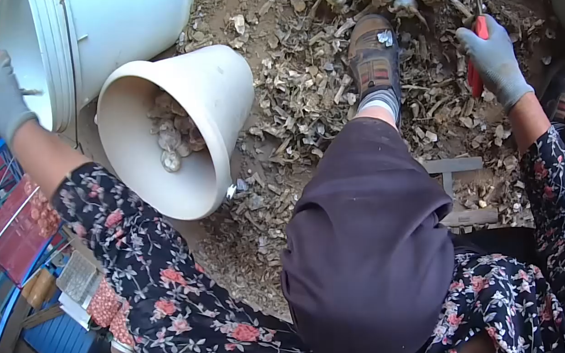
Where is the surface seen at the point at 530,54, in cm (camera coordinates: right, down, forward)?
(44.6, -23.2, 32.8)

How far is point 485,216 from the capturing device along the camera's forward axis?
394mm

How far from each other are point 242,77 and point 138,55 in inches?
9.15

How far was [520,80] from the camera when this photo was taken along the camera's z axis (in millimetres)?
228

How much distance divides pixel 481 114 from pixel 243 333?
0.561m

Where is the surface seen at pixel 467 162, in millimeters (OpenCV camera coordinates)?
(401, -31, 516)

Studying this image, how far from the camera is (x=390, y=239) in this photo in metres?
0.144

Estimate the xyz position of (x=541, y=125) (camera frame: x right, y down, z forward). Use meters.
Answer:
(0.296, -0.060, 0.216)

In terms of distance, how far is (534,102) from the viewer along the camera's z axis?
22.0cm

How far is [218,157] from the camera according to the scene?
1.343 feet

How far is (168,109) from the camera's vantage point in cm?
56.0

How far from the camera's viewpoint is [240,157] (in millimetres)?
758

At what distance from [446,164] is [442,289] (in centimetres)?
47.7

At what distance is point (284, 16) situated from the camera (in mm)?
464

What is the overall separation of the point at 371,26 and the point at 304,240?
40.0 cm

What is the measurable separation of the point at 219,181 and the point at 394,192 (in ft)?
1.045

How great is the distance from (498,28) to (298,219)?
341 millimetres

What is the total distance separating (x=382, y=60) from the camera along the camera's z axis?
422mm
